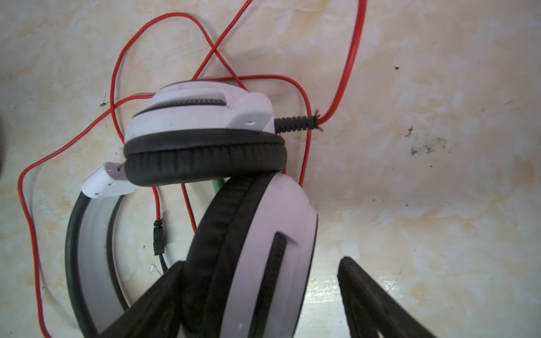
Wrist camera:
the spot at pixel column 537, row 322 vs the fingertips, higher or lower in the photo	lower
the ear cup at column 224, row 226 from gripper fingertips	3.0 centimetres
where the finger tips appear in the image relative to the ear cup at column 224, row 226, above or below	below
